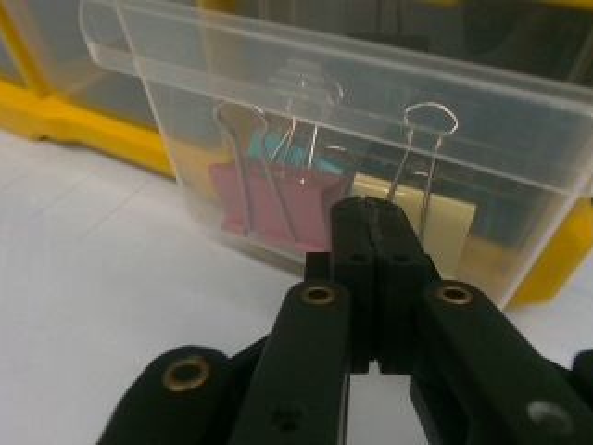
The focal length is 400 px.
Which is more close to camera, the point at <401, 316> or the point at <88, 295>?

the point at <401, 316>

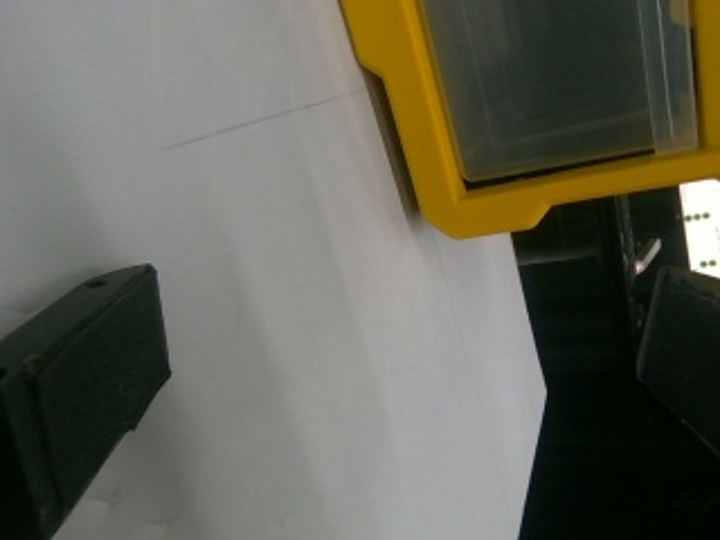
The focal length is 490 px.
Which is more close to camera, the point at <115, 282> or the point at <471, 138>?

the point at <115, 282>

